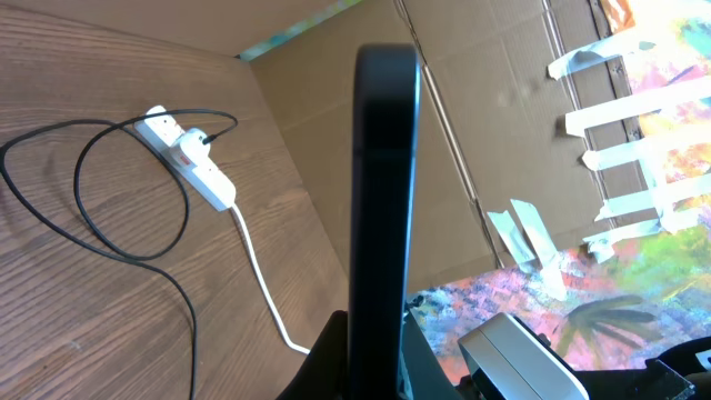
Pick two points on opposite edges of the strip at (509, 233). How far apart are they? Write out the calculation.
Actual size ≈ 16.5 cm
Opposite edges: (497, 213), (526, 262)
Size in the image = √((526 − 497)² + (262 − 213)²) = 57 px
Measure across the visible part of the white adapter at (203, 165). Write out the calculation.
Actual size ≈ 18.8 cm
Opposite edges: (154, 117), (235, 195)
Size in the image = √((235 − 154)² + (195 − 117)²) = 112 px
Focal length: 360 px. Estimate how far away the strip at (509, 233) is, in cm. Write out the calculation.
Depth = focal length × actual size / size in the image = 360 × 16.5 / 57 = 104.2 cm
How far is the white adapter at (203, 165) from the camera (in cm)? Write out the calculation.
Depth = focal length × actual size / size in the image = 360 × 18.8 / 112 = 60.4 cm
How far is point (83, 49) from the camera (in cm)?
51.1
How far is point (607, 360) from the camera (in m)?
1.05
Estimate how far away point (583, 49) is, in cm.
85.3
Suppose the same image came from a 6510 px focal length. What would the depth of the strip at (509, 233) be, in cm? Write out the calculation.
Depth = focal length × actual size / size in the image = 6510 × 16.5 / 57 = 1884.5 cm
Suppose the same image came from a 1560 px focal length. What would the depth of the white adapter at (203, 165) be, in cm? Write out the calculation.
Depth = focal length × actual size / size in the image = 1560 × 18.8 / 112 = 261.9 cm
